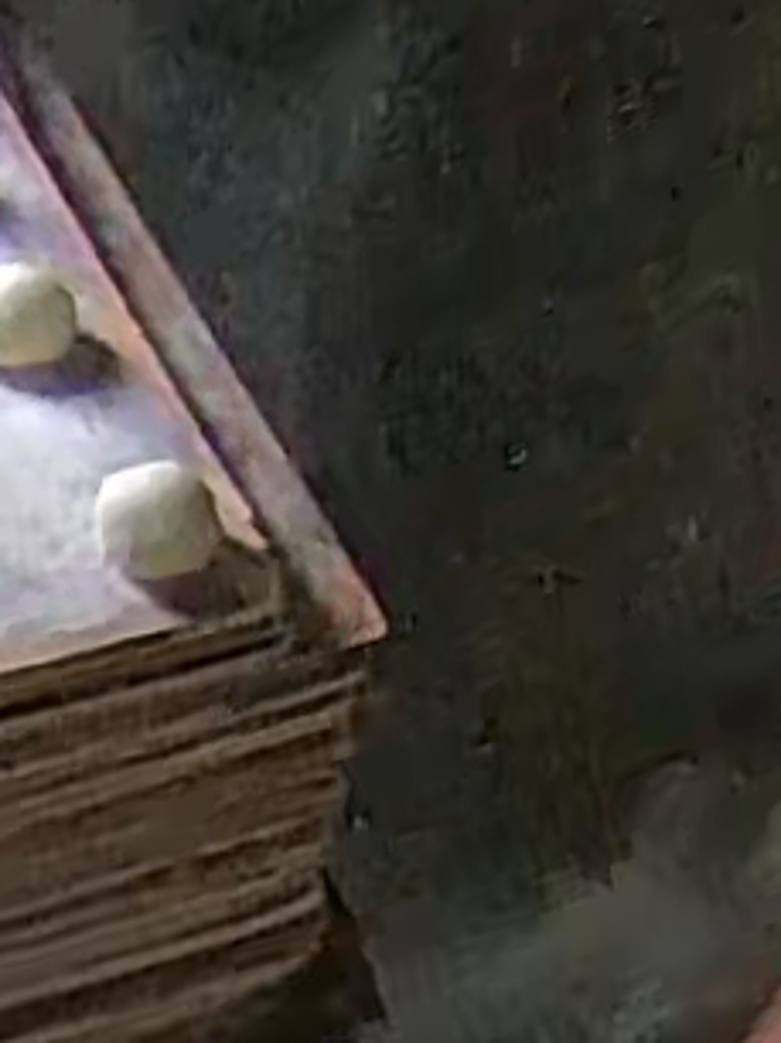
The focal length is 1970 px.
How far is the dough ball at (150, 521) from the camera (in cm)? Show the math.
Endpoints: (94, 520), (218, 520)
Physical size ~ 3.2 cm
Size in pixels = 218 - 94 = 124 px
Depth = focal length * physical size / size in pixels = 1970 * 3.2 / 124 = 50.8 cm
